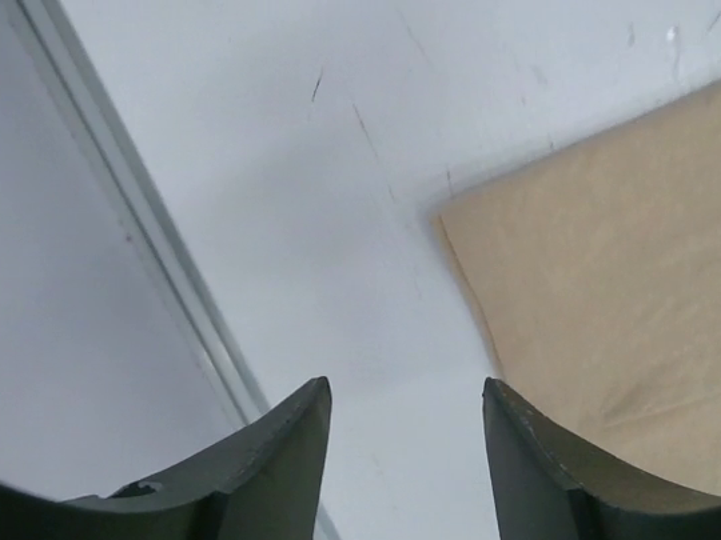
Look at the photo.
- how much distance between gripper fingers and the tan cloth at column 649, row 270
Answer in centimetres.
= 13.5
